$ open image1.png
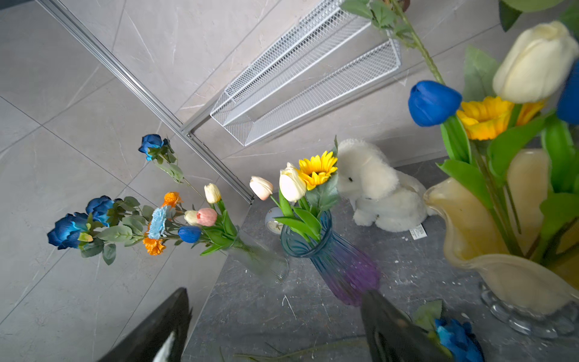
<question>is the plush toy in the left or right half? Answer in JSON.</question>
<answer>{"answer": "right"}</answer>
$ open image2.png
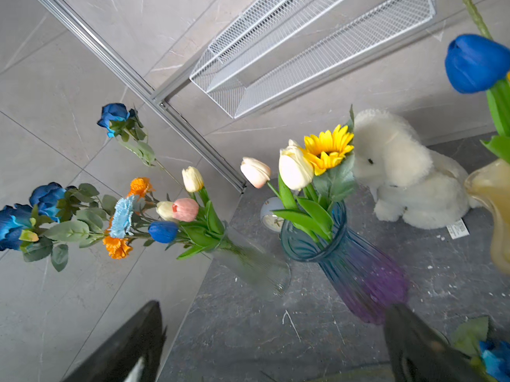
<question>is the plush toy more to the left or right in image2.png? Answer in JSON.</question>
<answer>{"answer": "right"}</answer>
